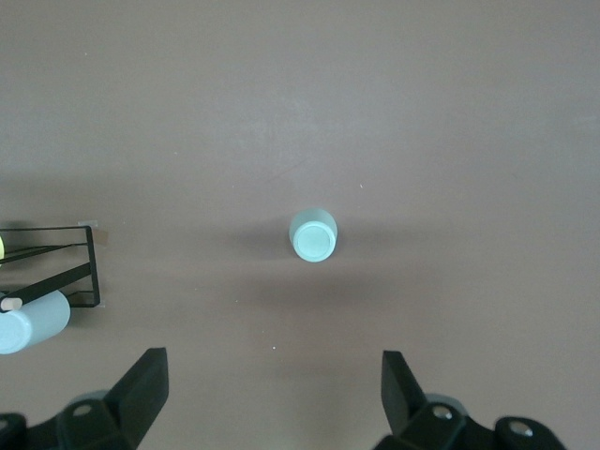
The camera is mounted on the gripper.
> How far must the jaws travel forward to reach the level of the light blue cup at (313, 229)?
Something like 32.3 cm.
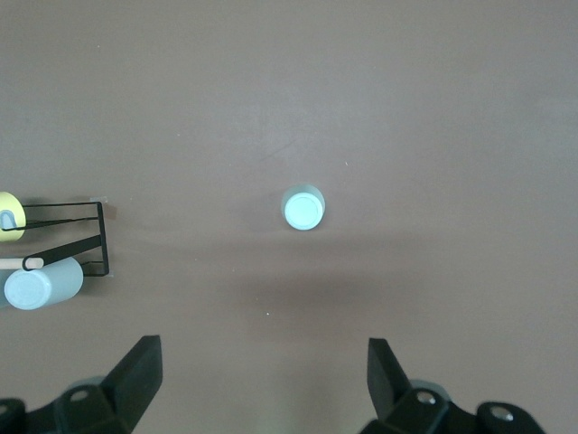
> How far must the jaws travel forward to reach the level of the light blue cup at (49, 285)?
Something like 30.4 cm.
